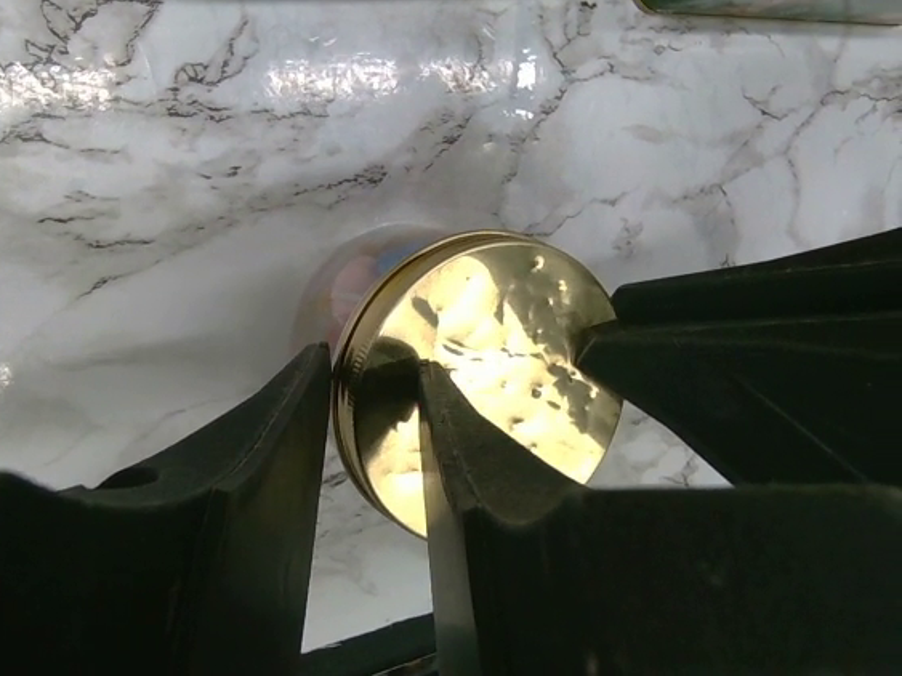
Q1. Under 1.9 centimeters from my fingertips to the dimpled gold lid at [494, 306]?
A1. nope

